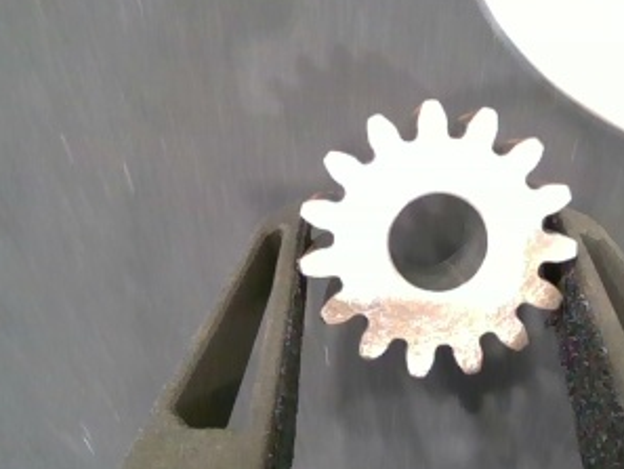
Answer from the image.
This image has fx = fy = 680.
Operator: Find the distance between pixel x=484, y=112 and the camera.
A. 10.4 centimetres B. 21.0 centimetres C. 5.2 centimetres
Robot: A
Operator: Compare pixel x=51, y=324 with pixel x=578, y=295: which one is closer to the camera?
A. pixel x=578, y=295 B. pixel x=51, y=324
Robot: A
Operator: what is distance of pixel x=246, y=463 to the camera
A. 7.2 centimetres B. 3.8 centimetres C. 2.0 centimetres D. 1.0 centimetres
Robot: A
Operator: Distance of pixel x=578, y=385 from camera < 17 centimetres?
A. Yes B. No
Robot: A
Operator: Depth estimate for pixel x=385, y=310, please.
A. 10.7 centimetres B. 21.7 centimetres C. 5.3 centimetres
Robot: A
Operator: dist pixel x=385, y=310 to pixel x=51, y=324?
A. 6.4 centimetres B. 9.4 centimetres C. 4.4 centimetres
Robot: B
